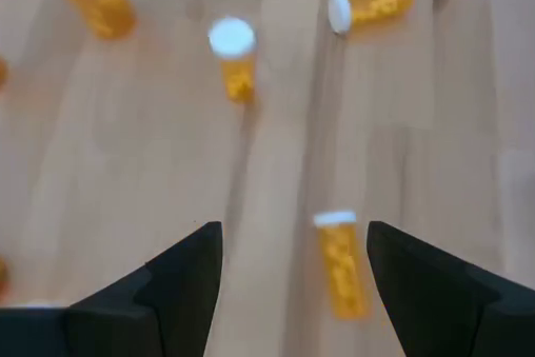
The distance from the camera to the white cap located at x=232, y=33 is 20.4 cm.
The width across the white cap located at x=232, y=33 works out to 2.7 cm.
